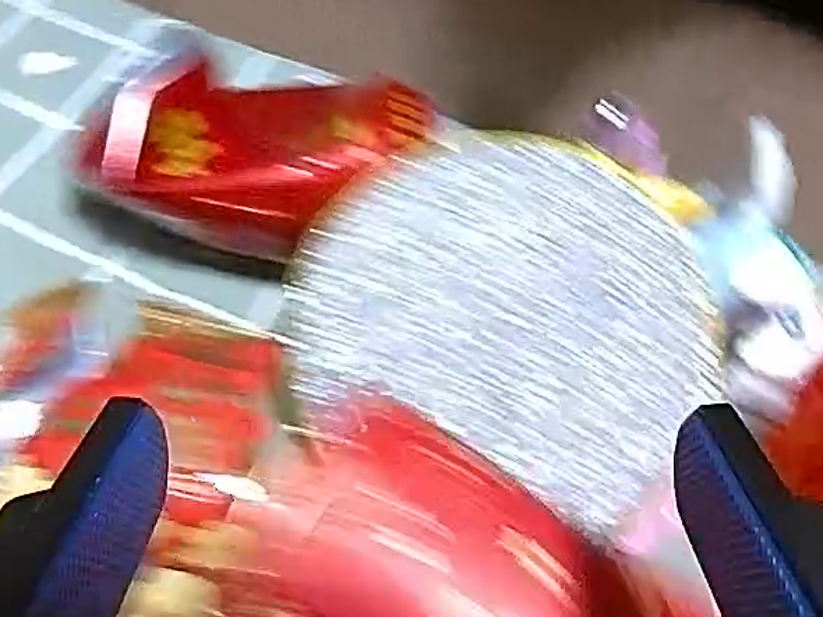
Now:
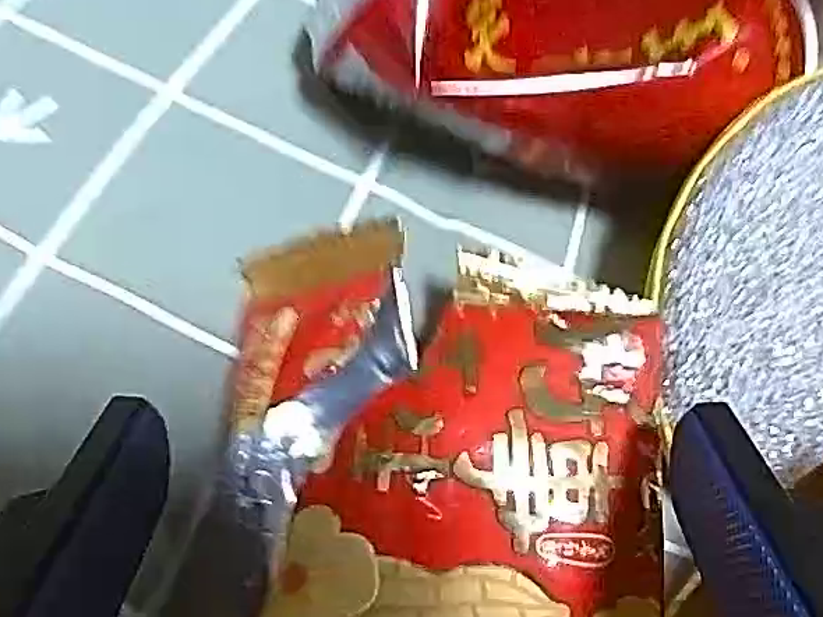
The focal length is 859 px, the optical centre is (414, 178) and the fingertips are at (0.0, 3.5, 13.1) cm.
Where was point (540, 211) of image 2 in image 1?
[239, 283]
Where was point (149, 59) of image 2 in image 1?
out of view
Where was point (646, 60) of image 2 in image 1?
[306, 162]
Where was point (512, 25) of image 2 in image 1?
[219, 148]
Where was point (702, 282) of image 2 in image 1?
[322, 318]
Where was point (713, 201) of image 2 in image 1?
[329, 258]
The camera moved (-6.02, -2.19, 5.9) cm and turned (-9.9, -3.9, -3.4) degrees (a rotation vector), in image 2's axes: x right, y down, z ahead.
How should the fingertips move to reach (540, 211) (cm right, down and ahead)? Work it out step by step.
In image 1: (239, 283)
Lens distortion: small
Corrected for the turn = (239, 283) rotated by (9.9, 3.9, 3.4) degrees = (299, 125)
Parallax in x = 299 - 540 = -241 px
Pixels from centre = 299 - 414 = -115 px
Depth = (focal length × move right - pixels from centre × move ahead) / parallax = (859 × (-6.02) - (-115) × 5.9) / (-241) = (-5171.18 - (-678.5)) / (-241) = -4492.68 / (-241) = 18.6 cm
Right of the camera = (x - centre x) × depth / focal length = (540 - 414) × 18.6 / 859 = 2.7 cm
Down from the camera = (y - centre y) × depth / focal length = (211 - 178) × 18.6 / 859 = 0.7 cm
Offset = (right, down, depth) - fingertips = (2.7, 0.7, 18.6) - (0.0, 3.5, 13.1) = (2.7, -2.8, 5.5) cm
Would the fingertips close on that exact spot? no
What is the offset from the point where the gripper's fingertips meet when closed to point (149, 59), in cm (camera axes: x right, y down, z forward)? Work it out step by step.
In image 1: out of view, so can't triangulate
Estimated depth ≈ 17.9 cm
Right of the camera ≈ -5.7 cm
Down from the camera ≈ -2.6 cm
Offset = (right, down, depth) - fingertips = (-5.7, -2.6, 17.9) - (0.0, 3.5, 13.1) = (-5.7, -6.1, 4.8) cm
Would the fingertips close on that exact spot? no
